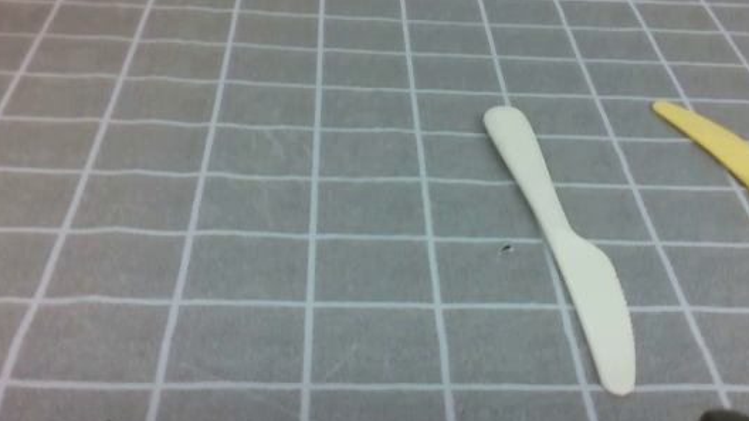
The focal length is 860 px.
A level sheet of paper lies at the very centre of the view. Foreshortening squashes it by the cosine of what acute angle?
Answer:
49°
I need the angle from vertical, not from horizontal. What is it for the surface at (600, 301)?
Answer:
87°
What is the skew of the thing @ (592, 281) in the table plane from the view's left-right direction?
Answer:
79°
